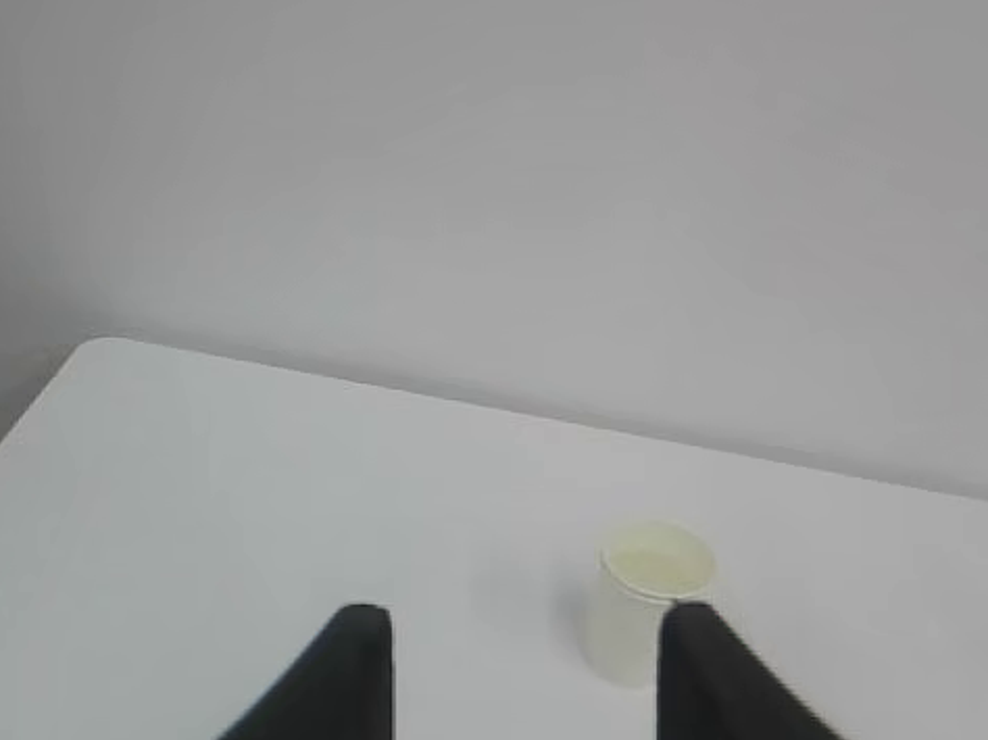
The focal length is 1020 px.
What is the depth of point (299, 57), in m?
0.739
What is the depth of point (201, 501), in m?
0.699
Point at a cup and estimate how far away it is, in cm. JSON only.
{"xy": [657, 563], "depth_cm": 63.3}
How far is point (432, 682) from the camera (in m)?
0.603
